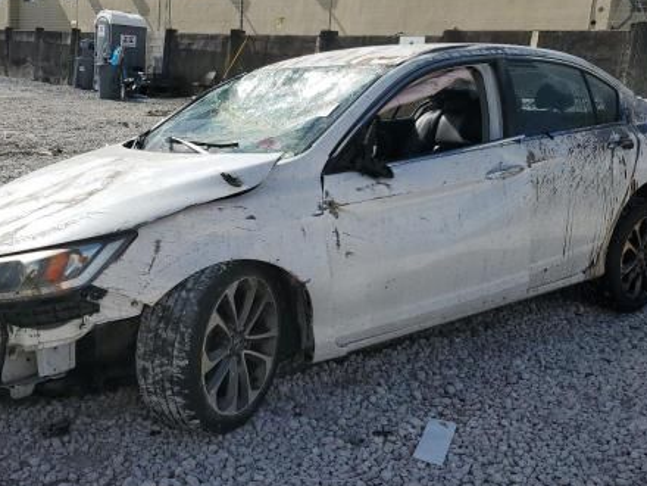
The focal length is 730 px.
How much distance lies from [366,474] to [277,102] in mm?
1857

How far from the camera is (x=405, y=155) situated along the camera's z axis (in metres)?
3.46

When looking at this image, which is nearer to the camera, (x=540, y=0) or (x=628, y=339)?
(x=628, y=339)

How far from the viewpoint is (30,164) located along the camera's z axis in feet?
29.5

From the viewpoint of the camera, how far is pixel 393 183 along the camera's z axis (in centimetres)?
326

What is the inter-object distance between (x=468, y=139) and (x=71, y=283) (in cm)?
212

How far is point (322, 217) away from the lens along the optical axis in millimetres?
3032

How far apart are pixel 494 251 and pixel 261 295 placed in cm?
131

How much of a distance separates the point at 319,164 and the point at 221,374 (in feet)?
3.17

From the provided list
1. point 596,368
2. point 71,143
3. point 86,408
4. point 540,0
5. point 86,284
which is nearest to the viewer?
point 86,284

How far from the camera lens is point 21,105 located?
57.2ft

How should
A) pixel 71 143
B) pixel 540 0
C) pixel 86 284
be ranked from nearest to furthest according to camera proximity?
pixel 86 284, pixel 71 143, pixel 540 0

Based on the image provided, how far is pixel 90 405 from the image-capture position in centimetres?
315

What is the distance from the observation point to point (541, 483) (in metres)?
2.82

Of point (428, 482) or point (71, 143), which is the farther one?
point (71, 143)

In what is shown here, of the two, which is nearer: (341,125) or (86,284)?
(86,284)

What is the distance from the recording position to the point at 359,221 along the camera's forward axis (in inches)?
124

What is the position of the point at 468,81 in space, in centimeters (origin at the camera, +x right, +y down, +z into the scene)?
(75, -84, 385)

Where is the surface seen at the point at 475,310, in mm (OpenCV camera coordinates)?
(767, 338, 3735)

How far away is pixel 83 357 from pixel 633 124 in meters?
3.60

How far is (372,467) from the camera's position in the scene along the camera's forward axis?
287cm

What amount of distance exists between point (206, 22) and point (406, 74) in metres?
25.7

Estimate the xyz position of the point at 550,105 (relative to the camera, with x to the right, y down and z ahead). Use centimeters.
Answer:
(127, -77, 416)
